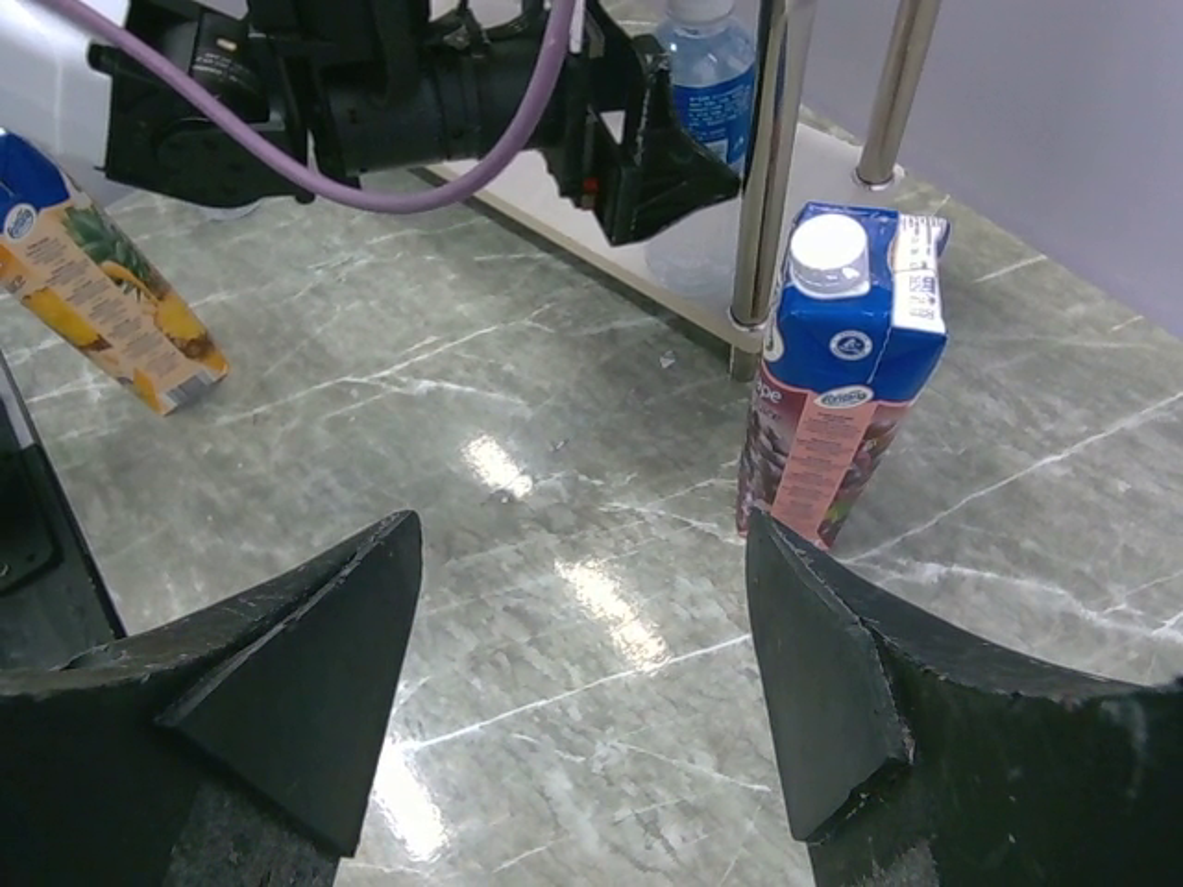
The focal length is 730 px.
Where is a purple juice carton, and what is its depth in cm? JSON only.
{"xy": [856, 328], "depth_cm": 28.4}
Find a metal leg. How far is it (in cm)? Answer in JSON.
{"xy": [890, 139], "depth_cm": 49.9}
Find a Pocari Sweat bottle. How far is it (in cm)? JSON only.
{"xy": [708, 45], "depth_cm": 35.2}
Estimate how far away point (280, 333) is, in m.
0.604
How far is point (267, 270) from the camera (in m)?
0.640
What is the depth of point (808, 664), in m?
0.099
